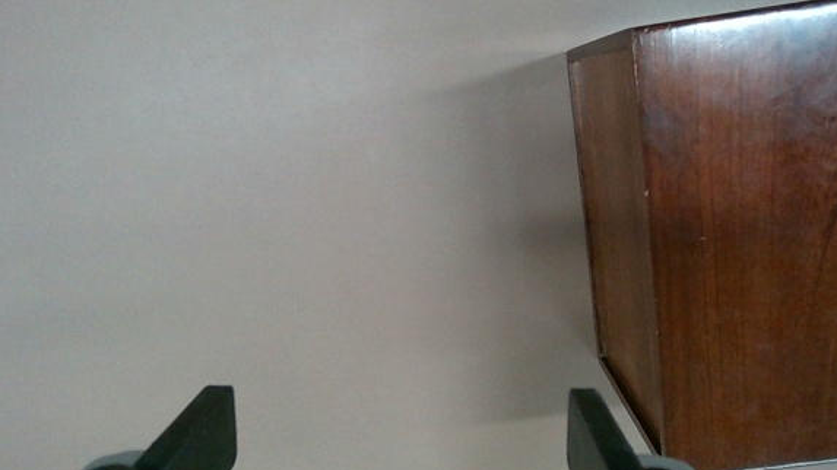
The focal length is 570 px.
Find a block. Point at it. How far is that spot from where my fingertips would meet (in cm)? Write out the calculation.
Where the fingertips would meet: at (401, 418), depth ≈ 16.4 cm
Block: at (739, 133), depth ≈ 38.7 cm
Ahead = object depth − fingertip depth = 38.7 − 16.4 = 22.3 cm
Right of the fingertips ≈ 21.9 cm
Down from the fingertips ≈ -11.1 cm
Straight-line distance = √(ahead² + right² + down²) = √(22.3² + 21.9² + (-11.1)²) = 33.2 cm
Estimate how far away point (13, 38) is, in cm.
59.1
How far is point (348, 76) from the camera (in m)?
0.59
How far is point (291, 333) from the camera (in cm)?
64.6
